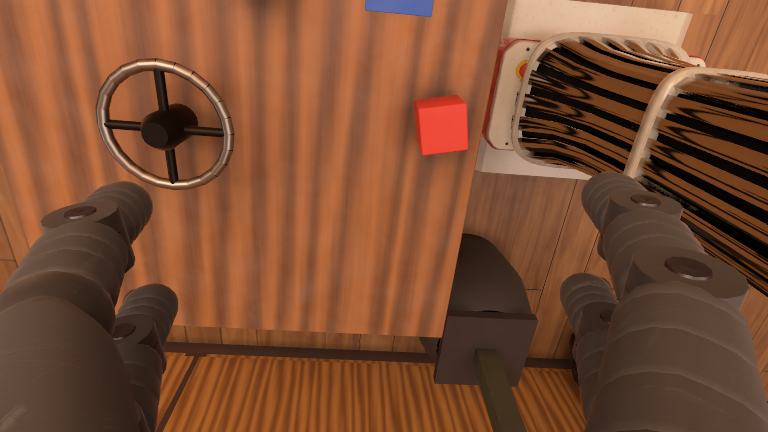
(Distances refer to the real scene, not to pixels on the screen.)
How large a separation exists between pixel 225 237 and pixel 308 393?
1.110 m

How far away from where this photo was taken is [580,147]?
0.924 metres

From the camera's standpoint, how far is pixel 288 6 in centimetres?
45.3

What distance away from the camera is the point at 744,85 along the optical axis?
0.585 meters

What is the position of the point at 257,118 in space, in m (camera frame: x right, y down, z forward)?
(-0.155, -0.119, 0.505)

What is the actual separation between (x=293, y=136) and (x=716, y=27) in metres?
1.385

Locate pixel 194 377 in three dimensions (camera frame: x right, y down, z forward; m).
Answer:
(-0.696, 0.593, 1.516)

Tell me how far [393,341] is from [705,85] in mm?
1377

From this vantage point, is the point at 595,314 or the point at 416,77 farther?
the point at 416,77

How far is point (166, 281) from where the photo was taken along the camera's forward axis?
60.3cm

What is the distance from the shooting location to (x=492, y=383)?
3.558ft

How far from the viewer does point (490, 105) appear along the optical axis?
108.0 cm

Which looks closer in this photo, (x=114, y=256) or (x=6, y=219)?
(x=114, y=256)

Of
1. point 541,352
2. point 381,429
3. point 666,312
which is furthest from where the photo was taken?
point 541,352

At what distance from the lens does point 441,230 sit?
58.2 centimetres

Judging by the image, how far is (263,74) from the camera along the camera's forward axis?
48.3 cm

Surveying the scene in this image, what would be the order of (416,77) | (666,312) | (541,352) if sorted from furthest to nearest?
(541,352) > (416,77) > (666,312)

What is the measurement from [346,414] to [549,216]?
99.9 cm

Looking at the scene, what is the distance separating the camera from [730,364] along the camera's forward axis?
0.054 meters

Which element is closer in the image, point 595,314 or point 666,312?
point 666,312

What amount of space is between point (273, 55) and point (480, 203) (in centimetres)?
109.0

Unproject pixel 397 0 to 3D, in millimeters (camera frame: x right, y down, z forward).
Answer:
(15, -236, 453)

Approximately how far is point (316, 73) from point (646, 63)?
2.183 ft
